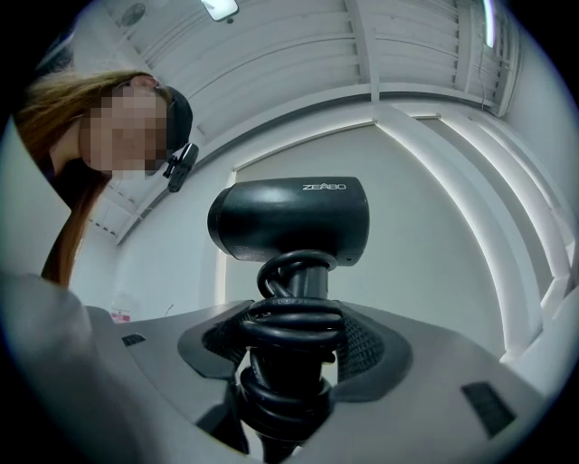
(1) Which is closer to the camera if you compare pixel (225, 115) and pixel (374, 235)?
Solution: Looks like pixel (374, 235).
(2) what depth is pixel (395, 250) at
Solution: Estimated at 608 millimetres.
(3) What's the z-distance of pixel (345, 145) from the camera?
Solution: It's roughly 1088 millimetres from the lens.
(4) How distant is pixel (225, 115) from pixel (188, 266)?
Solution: The distance is about 1557 millimetres.
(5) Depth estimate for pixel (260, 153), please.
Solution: Maybe 1344 millimetres.
